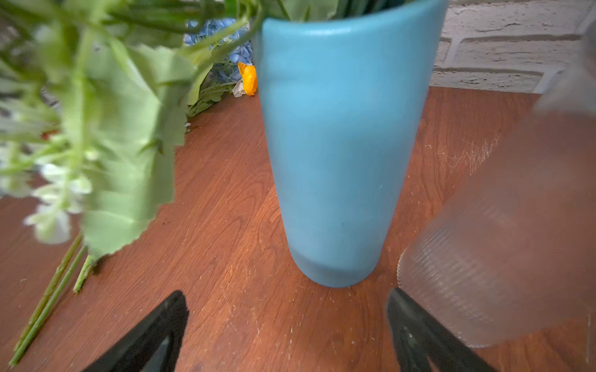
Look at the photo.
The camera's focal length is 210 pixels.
[INFO] the blue vase at pixel <344, 74> offset left or right: 0.02 meters to the right
[INFO] claw tip to the light green poppy stem at pixel <44, 314> distance: 0.34 meters
